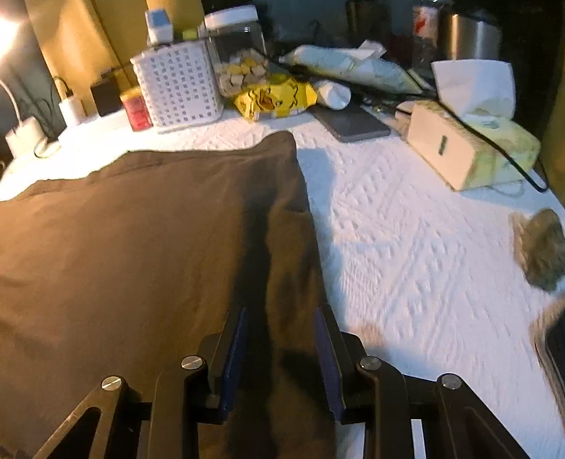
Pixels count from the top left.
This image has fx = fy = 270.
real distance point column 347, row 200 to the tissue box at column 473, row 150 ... 4.4 inches
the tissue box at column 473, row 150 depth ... 6.5 inches
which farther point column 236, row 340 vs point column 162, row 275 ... point column 162, row 275
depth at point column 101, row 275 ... 6.4 inches
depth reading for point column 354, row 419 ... 2.5 inches
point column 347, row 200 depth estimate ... 7.9 inches
